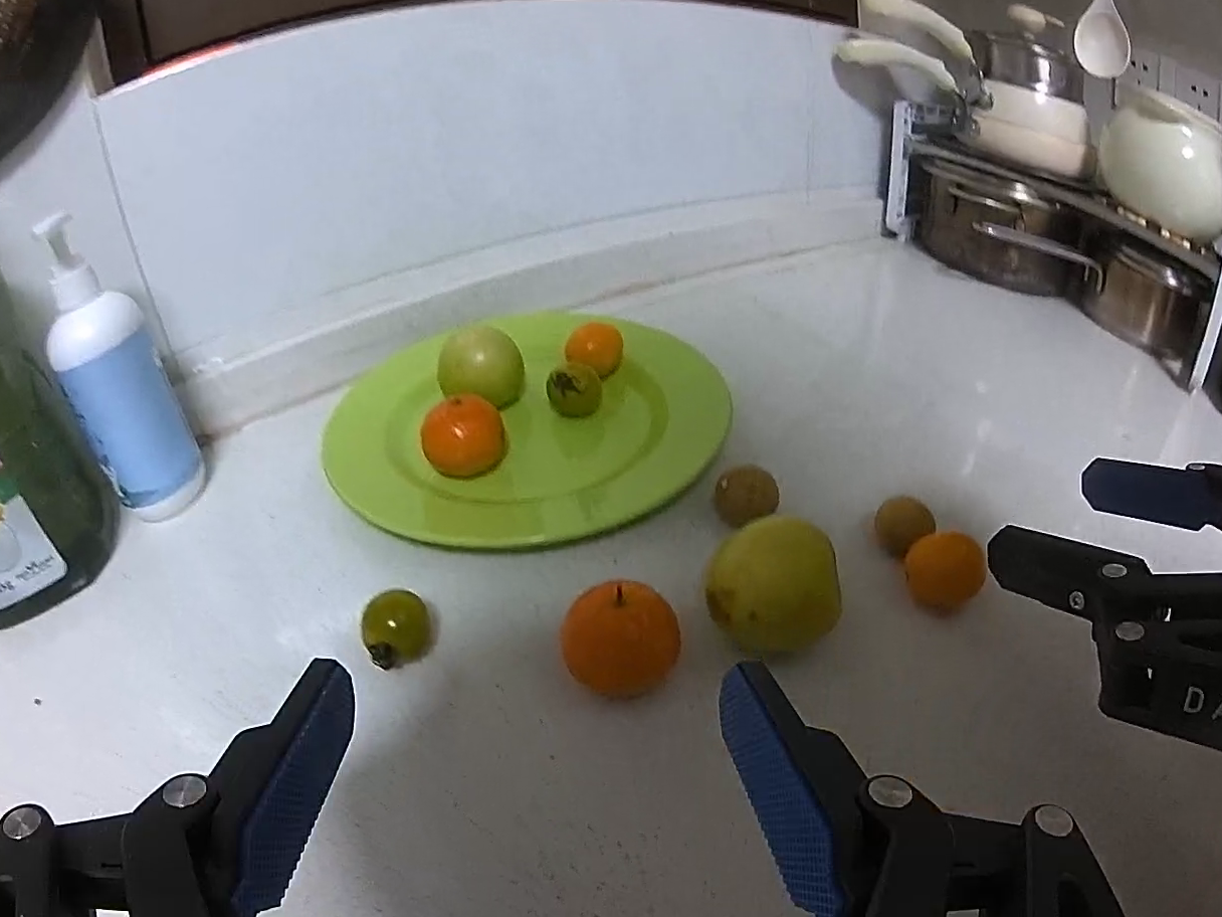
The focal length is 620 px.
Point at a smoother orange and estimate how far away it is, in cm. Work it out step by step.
Location: (462, 430)
Endpoints: (420, 435), (504, 435)
Span in pixels = 504 − 420 = 84 px
Physical span ≈ 4.1 cm
Depth = focal length × physical span / span in pixels = 620 × 4.1 / 84 = 30.3 cm
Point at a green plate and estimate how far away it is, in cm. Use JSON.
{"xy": [569, 481], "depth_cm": 30.0}
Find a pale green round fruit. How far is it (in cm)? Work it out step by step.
Location: (479, 358)
Endpoints: (439, 355), (523, 373)
Span in pixels = √((523 − 439)² + (373 − 355)²) = 86 px
Physical span ≈ 4.9 cm
Depth = focal length × physical span / span in pixels = 620 × 4.9 / 86 = 35.3 cm
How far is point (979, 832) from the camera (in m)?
0.06
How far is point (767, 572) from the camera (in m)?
0.19
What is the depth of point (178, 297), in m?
0.34
